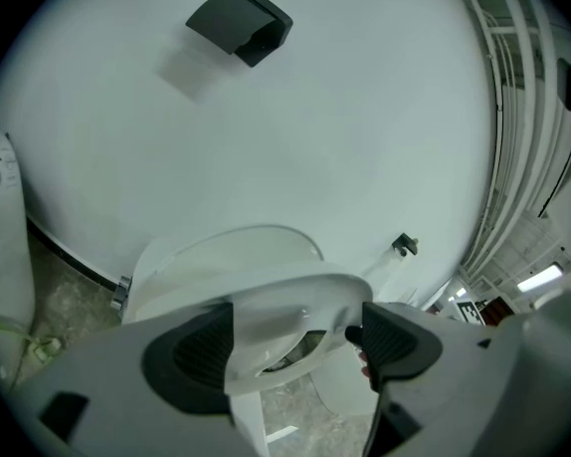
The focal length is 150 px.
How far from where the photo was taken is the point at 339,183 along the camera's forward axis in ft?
1.503

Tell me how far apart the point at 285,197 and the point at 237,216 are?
0.155 metres

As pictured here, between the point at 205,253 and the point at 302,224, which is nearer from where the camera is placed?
the point at 205,253

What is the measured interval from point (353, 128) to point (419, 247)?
1.056 m

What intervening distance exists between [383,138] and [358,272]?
688 mm

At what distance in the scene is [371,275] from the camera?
860 mm

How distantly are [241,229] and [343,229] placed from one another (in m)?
0.488

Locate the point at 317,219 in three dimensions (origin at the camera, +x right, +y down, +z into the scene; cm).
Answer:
(11.2, -3.2, 51.3)

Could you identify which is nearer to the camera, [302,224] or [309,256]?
[309,256]

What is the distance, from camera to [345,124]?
0.358 meters

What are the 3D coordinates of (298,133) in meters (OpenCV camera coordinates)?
(0.032, -0.246, 0.352)

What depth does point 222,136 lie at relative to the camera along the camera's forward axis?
31.7 centimetres

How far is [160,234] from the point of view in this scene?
39.9 cm

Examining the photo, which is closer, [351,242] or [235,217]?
[235,217]

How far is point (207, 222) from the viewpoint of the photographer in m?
0.422

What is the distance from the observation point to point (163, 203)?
358 millimetres

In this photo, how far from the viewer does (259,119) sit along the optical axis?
315 mm

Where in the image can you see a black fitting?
(241, 20)
